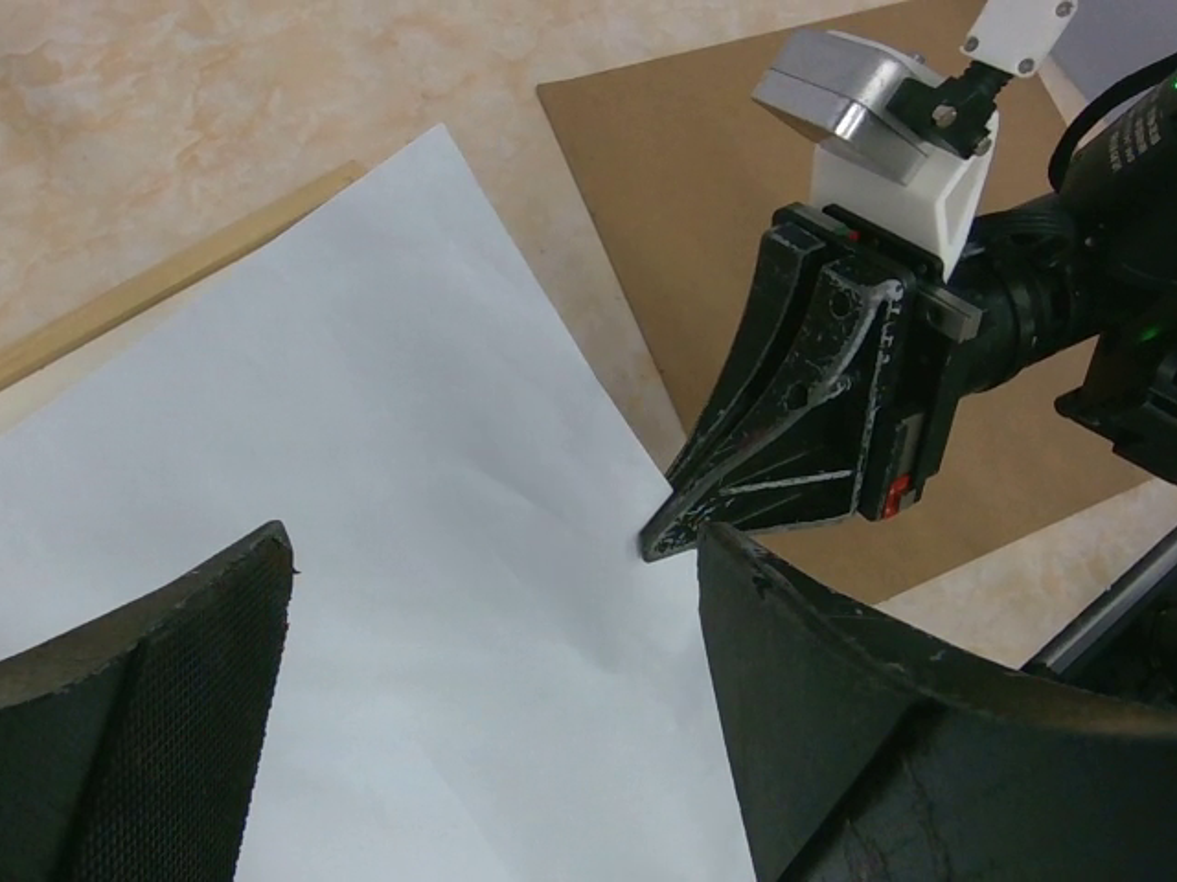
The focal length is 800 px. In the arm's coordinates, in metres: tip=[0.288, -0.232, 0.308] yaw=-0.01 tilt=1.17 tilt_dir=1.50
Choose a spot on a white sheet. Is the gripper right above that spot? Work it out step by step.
White sheet: pixel (434, 770)
Spot straight below the gripper: (420, 626)
Offset right in the picture: about 0.011 m
Offset up in the picture: about -0.066 m
Picture right, in the arm's axes = (cos(yaw), sin(yaw)) = (cos(-0.01), sin(-0.01)) = (1.000, -0.010)
Picture up, in the arm's axes = (-sin(yaw), cos(yaw)) = (0.010, 1.000)
Move = offset right * picture right + offset up * picture up = 0.011 * (1.000, -0.010) + (-0.066) * (0.010, 1.000) = (0.010, -0.066) m
Goal = tip + move = (0.288, -0.232) + (0.010, -0.066) = (0.298, -0.298) m
Distance to move = sqrt(0.010^2 + (-0.066)^2) = 0.067 m
Lined up (within 0.02 m)? 0.067 >= 0.02, so no
